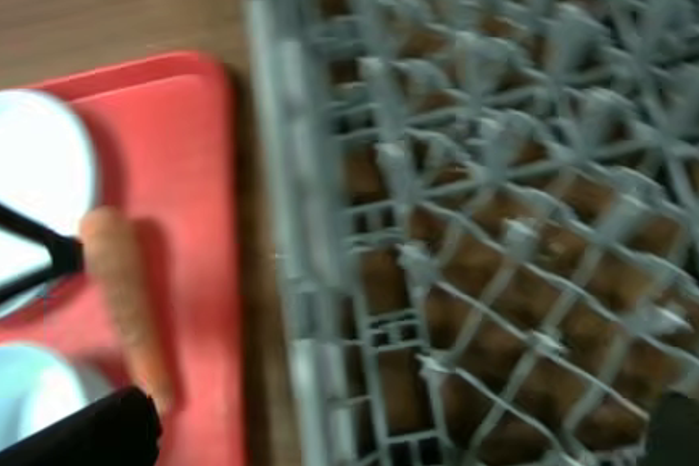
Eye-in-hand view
The forward distance from the fingertips along the approach axis to the bowl at (20,387) is 205 mm.
With the gripper as reference, the bowl at (20,387) sits to the left.
